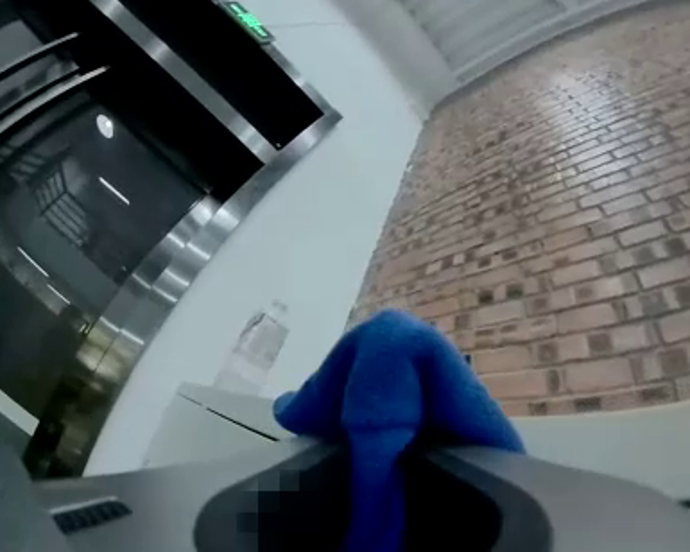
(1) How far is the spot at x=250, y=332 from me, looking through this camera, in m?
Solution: 0.441 metres.
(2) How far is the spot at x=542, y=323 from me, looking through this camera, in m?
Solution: 0.486 metres.
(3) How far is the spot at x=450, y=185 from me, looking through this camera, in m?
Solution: 1.214 metres.
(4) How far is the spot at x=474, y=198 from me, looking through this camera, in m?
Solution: 1.004 metres.
